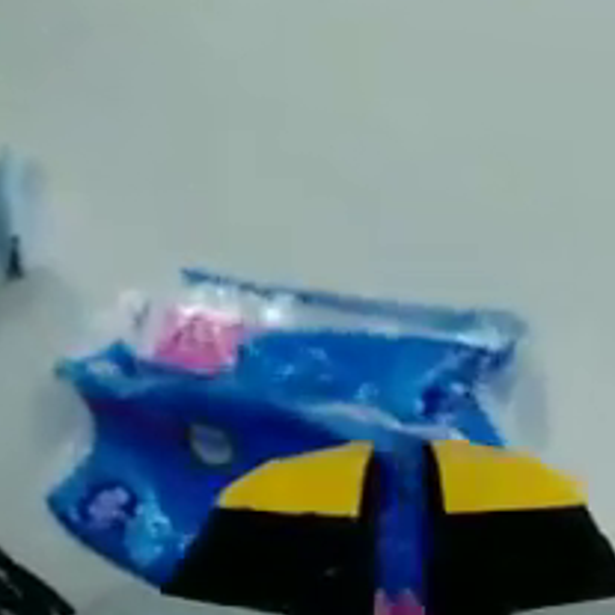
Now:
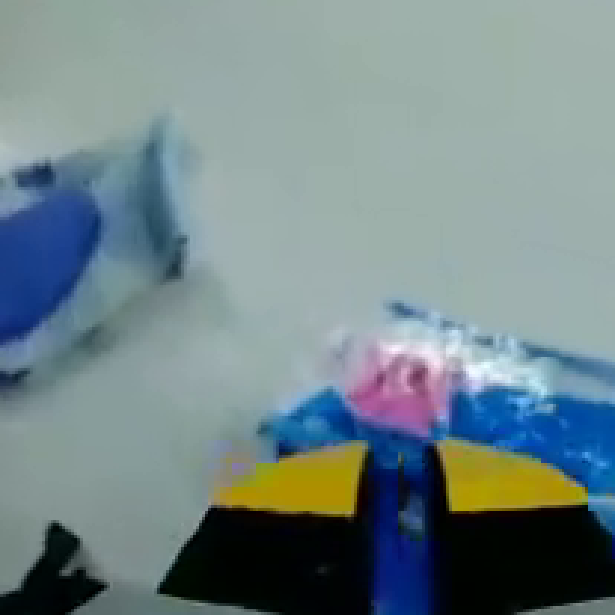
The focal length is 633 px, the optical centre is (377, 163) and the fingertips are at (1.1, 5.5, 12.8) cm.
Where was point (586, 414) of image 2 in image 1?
[346, 345]
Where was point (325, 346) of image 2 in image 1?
[136, 315]
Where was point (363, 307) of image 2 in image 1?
[167, 277]
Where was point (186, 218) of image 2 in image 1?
[24, 227]
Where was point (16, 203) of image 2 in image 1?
out of view
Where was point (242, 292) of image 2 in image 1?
[74, 282]
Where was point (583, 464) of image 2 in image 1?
[347, 389]
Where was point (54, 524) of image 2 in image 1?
out of view
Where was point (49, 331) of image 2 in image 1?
out of view
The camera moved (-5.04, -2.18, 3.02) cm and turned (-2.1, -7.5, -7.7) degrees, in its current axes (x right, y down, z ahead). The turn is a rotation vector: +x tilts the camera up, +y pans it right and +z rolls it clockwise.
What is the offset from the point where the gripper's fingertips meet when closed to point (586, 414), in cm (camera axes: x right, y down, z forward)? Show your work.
Match in image 1: (346, 345)
Lens distortion: too large to triangulate
Depth by eye: about 16.1 cm
Right of the camera: about 5.9 cm
Down from the camera: about 7.1 cm
From the fingertips = (right, down, depth) - fingertips = (5.9, 7.1, 16.1) - (1.1, 5.5, 12.8) = (4.8, 1.6, 3.3) cm
Is that point where the fingertips would close? no
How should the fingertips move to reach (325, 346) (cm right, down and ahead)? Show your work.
Match in image 1: (136, 315)
Lens distortion: too large to triangulate
Depth by eye: about 20.3 cm
Right of the camera: about -1.7 cm
Down from the camera: about 6.1 cm
From the fingertips = (right, down, depth) - fingertips = (-1.7, 6.1, 20.3) - (1.1, 5.5, 12.8) = (-2.8, 0.6, 7.5) cm
Is that point where the fingertips would close? no
